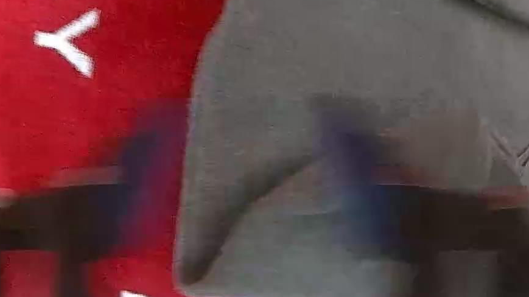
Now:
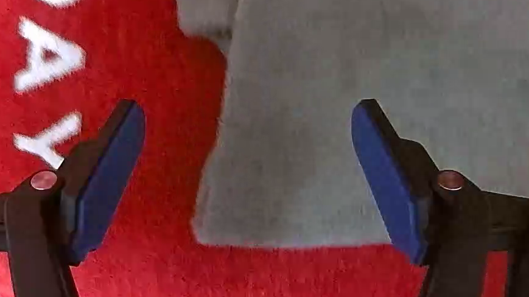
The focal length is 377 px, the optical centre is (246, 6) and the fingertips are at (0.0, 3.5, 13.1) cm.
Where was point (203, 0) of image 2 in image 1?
out of view
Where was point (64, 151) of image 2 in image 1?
[81, 43]
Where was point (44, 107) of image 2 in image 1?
[68, 6]
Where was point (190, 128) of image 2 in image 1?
[187, 21]
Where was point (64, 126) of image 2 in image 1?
[83, 22]
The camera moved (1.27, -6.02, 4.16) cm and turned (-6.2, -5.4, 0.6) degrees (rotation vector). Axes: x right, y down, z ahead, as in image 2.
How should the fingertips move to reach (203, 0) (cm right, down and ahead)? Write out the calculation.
Same point in image 1: out of view, so can't triangulate
Depth: about 14.7 cm
Right of the camera = (x - centre x) * depth / focal length = (203 - 246) * 14.7 / 377 = -1.7 cm
Down from the camera = (y - centre y) * depth / focal length = (0 - 6) * 14.7 / 377 = -0.2 cm
Offset = (right, down, depth) - fingertips = (-1.7, -0.2, 14.7) - (0.0, 3.5, 13.1) = (-1.7, -3.7, 1.6) cm
Between the fingers? no
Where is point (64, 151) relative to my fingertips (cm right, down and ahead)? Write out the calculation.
Same point in image 1: (81, 43)
Lens distortion: too large to triangulate
Depth: about 13.7 cm
Right of the camera: about -7.7 cm
Down from the camera: about 6.1 cm
Offset = (right, down, depth) - fingertips = (-7.7, 6.1, 13.7) - (0.0, 3.5, 13.1) = (-7.7, 2.6, 0.6) cm
Between the fingers? no
